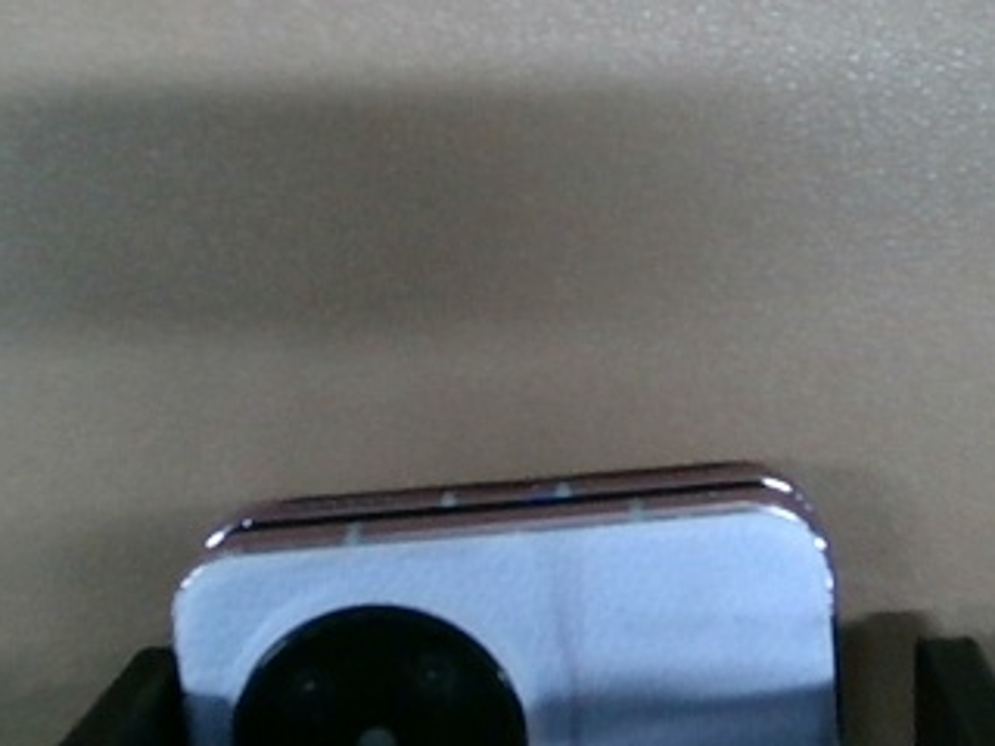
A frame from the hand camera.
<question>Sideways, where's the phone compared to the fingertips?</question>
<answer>Left by 0.4 centimeters.</answer>
